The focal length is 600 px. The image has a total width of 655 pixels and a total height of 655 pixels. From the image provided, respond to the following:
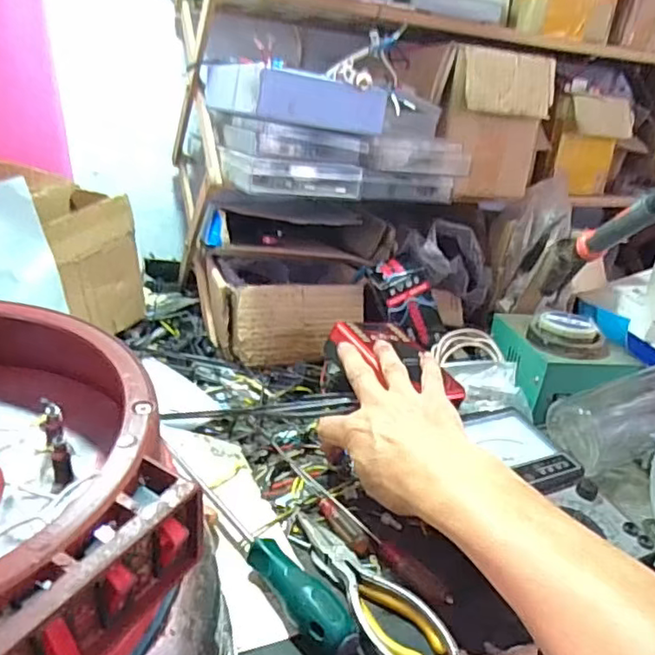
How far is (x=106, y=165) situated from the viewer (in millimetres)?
822

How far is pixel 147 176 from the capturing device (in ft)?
2.830

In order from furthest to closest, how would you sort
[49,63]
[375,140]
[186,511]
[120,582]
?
[49,63], [375,140], [186,511], [120,582]

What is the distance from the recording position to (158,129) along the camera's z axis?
852 millimetres

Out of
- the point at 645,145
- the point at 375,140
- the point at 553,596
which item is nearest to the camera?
the point at 553,596

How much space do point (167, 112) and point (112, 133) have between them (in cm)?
8.6

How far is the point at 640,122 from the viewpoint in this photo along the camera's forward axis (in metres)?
0.857

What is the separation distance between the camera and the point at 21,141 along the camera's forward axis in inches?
30.59

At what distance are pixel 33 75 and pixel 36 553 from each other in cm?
74.0

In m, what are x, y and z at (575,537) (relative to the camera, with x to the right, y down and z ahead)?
(0.128, 0.108, 0.309)

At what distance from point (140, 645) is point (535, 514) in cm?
20.8

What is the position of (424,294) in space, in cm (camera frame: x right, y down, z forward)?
(10.2, -3.5, 63.3)

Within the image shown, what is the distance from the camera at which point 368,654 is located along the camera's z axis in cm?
36.2

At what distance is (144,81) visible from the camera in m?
0.823

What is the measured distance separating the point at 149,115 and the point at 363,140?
399 mm

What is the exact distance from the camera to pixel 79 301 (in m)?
0.604

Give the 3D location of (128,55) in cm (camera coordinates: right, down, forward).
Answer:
(-26.4, -36.3, 79.9)

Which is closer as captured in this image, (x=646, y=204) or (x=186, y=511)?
(x=186, y=511)

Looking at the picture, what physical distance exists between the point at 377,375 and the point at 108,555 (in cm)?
32.2

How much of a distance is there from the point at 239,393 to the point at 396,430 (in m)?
0.227

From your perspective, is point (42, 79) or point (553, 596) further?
point (42, 79)

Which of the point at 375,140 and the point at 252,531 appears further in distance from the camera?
the point at 375,140

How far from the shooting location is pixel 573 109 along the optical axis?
765mm
